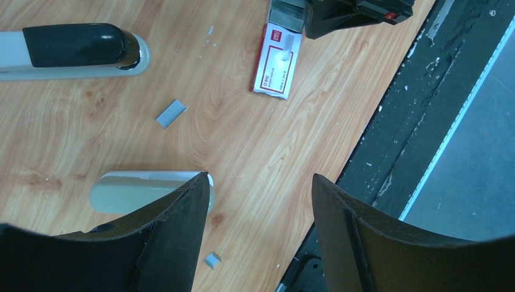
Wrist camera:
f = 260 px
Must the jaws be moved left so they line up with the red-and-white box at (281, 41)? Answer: no
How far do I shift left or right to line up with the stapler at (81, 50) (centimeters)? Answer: From here, 12.2 cm to the left.
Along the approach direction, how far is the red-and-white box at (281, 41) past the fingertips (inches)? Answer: About 6.5 in along the axis.
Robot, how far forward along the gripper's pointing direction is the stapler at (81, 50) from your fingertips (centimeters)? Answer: Looks like 8.2 cm.
